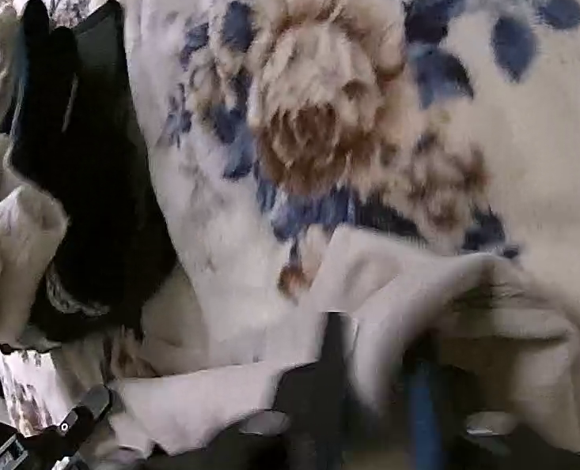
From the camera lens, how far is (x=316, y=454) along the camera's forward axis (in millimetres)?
73

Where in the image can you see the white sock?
(457, 298)

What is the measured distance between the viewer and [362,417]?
0.095m

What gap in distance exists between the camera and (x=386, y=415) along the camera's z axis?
93 mm

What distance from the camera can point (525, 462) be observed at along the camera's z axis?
2.52 inches

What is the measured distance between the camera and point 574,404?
0.098 metres

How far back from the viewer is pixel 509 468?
0.205ft

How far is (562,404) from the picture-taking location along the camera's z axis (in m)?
0.098
